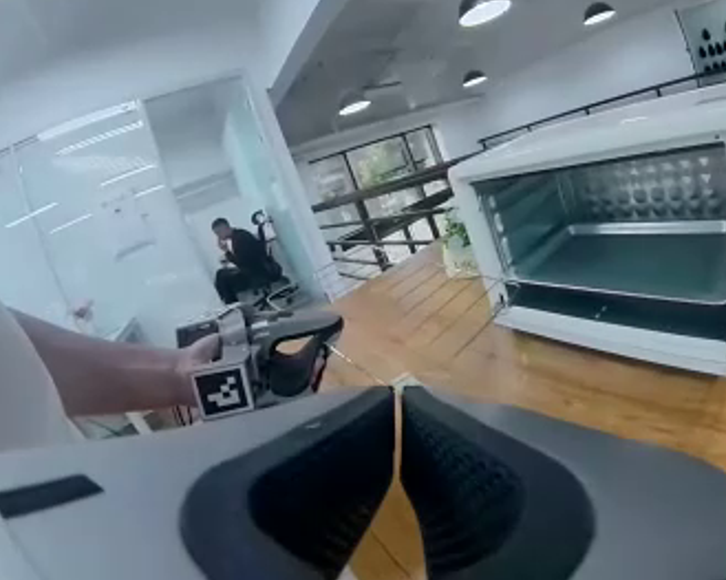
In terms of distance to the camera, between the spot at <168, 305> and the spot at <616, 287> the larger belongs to the spot at <168, 305>.
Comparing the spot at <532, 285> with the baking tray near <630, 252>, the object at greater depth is the spot at <532, 285>.
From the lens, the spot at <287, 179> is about 292 centimetres away.
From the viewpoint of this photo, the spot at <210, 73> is 241 centimetres away.
